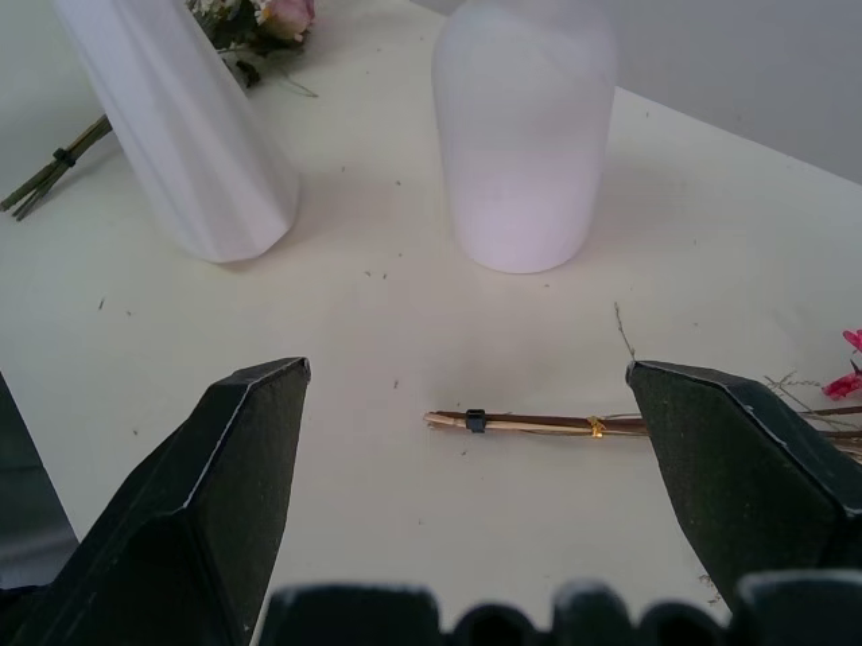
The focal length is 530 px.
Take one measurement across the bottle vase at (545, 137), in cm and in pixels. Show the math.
Physical size ≈ 7.5 cm
Edge pixels: (439, 137), (606, 137)
Size in the image = 606 - 439 = 167 px
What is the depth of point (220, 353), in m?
0.27
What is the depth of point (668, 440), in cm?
8.9
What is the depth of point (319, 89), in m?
0.41
